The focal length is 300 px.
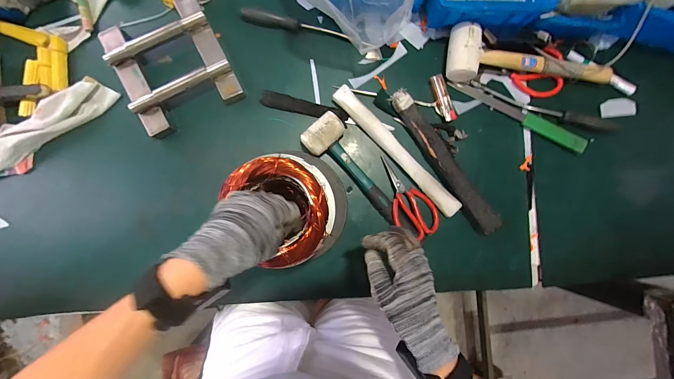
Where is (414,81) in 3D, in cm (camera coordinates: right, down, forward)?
(14.4, -19.9, 54.9)

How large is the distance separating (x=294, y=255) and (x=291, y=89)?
321 mm

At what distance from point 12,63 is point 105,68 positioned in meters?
0.166

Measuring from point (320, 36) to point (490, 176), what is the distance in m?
0.401

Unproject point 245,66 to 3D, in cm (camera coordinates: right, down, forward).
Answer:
(-16.8, -22.7, 54.5)

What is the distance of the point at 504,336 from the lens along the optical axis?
1321 mm

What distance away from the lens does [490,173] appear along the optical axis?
542 mm

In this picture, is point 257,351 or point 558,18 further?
point 558,18

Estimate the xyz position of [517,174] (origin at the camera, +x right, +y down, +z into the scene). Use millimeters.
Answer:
(329, -27, 541)

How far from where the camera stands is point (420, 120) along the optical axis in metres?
0.513

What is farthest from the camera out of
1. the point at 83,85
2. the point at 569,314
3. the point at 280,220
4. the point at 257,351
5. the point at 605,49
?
the point at 569,314

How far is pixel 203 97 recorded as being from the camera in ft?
1.743

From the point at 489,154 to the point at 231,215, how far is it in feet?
1.515

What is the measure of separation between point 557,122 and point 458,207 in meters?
0.252

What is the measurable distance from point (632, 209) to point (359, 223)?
52.7cm

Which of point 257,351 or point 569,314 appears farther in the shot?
point 569,314

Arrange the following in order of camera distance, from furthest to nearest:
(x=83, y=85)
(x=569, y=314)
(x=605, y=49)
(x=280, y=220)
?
(x=569, y=314)
(x=605, y=49)
(x=83, y=85)
(x=280, y=220)

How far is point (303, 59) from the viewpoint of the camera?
1.784ft

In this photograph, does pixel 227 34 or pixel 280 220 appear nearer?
pixel 280 220

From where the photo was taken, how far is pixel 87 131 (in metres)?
0.522

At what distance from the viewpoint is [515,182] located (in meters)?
0.538

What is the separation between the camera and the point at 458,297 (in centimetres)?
128.0

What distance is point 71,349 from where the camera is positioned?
0.714 feet
